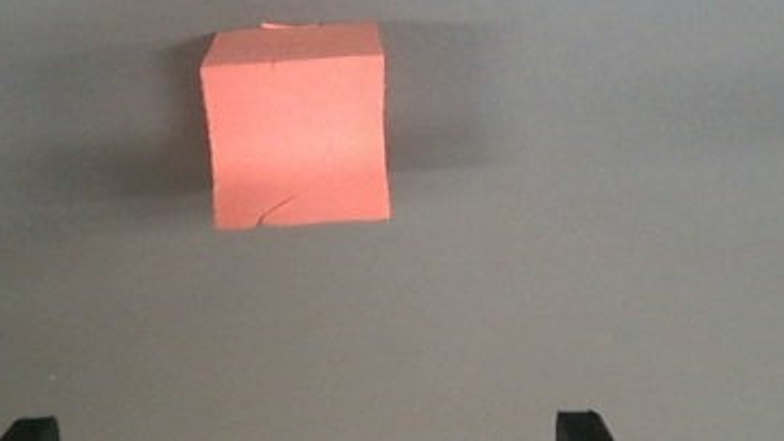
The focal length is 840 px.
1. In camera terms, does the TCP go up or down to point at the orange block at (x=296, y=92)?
up
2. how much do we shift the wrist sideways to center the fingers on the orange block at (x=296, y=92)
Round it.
left by 1 cm
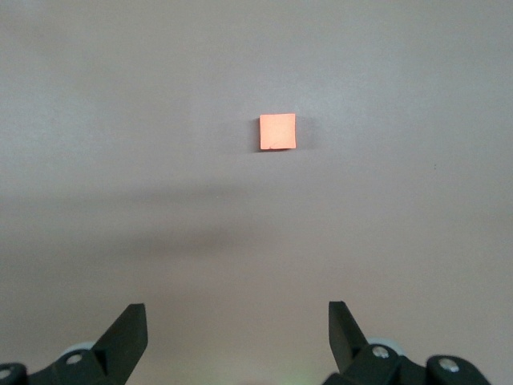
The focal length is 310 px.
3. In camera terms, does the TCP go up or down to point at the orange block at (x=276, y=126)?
up
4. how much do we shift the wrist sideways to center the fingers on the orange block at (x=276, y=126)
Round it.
right by 5 cm
